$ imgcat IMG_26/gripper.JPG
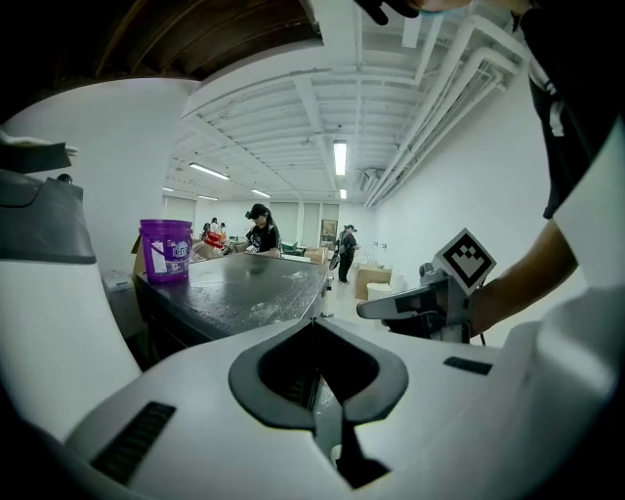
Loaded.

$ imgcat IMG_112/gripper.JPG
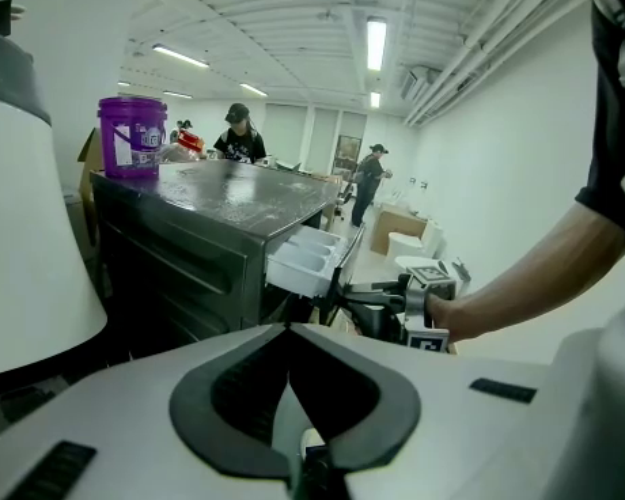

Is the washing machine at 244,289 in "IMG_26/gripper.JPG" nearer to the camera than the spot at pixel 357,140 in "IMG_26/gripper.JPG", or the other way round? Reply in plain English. The washing machine at 244,289 in "IMG_26/gripper.JPG" is closer.
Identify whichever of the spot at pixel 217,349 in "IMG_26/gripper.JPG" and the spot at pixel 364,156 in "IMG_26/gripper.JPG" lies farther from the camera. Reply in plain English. The spot at pixel 364,156 in "IMG_26/gripper.JPG" is further.
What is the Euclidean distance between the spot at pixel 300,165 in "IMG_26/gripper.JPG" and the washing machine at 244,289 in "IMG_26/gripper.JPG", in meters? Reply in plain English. It's about 3.68 metres.
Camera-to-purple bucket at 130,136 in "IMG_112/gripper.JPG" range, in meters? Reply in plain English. Its depth is about 0.29 metres.
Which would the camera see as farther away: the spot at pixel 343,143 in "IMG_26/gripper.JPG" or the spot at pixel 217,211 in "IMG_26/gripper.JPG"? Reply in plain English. The spot at pixel 217,211 in "IMG_26/gripper.JPG" lies farther out.
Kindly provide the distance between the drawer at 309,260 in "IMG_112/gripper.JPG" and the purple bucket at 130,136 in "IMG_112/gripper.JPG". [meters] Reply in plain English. That's roughly 0.44 metres.
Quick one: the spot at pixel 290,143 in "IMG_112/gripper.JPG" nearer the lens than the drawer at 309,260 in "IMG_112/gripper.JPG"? Nope
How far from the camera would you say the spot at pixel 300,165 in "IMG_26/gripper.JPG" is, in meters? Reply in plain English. 3.34 metres.
